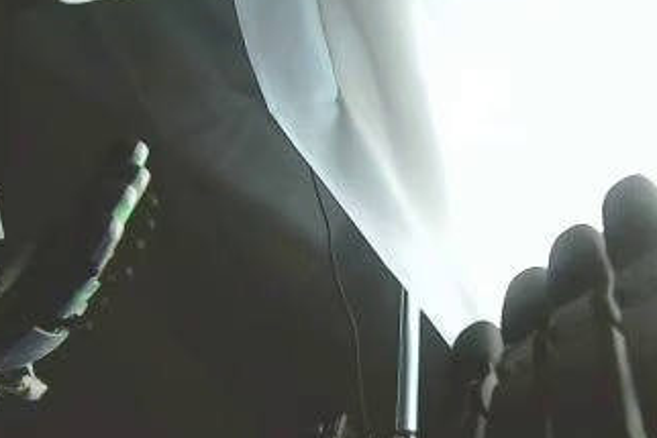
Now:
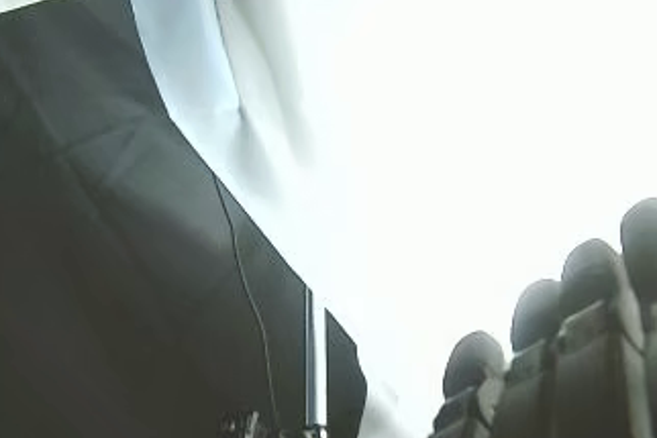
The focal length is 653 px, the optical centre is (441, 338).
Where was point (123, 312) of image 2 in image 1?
[220, 307]
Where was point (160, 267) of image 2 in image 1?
[257, 263]
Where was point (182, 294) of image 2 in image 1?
[278, 290]
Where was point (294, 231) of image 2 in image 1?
[392, 228]
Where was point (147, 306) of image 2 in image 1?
[244, 302]
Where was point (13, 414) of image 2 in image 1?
[112, 404]
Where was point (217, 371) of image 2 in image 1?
[309, 371]
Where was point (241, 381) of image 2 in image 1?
[333, 382]
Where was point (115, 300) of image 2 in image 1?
[212, 295]
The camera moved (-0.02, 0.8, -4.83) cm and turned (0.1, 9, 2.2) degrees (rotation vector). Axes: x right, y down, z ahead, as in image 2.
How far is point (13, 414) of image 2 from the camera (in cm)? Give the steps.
Same point in image 1: (112, 404)
Lens distortion: too large to triangulate
Estimated depth ≈ 69.8 cm
